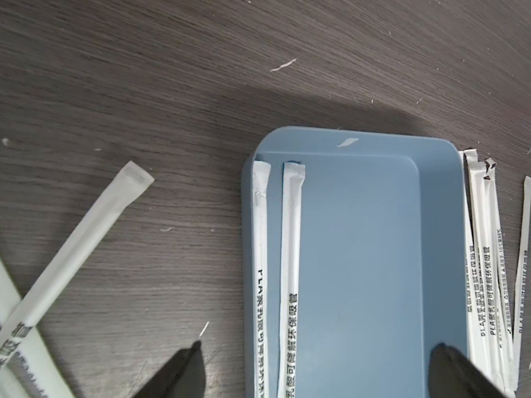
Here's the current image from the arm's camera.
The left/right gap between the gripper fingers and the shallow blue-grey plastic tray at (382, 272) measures 6.2 centimeters right.
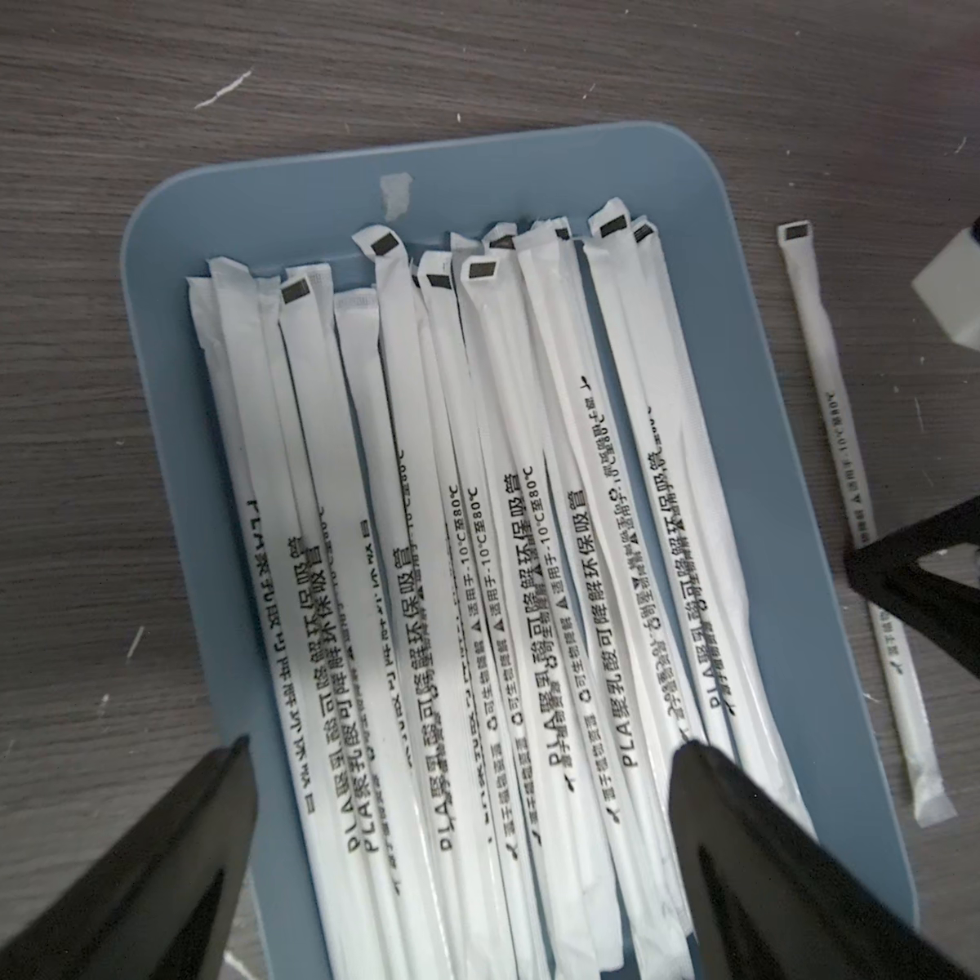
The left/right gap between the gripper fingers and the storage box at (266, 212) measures 5.4 centimeters left.
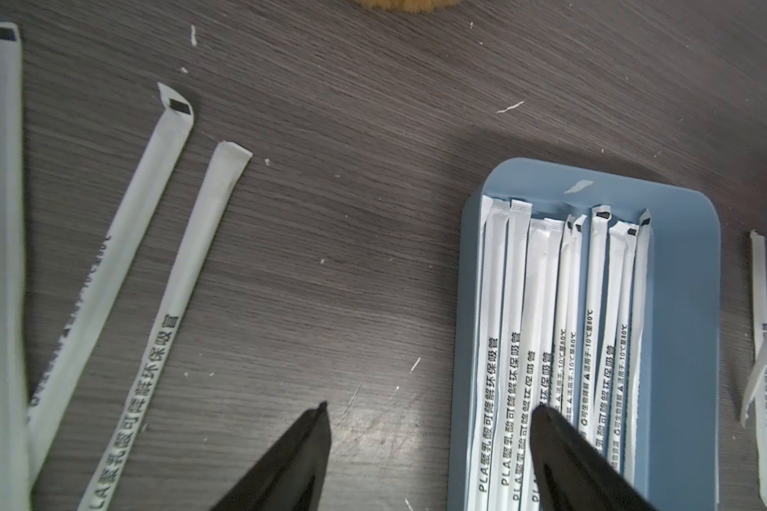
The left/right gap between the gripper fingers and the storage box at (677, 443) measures 19.4 centimeters right.
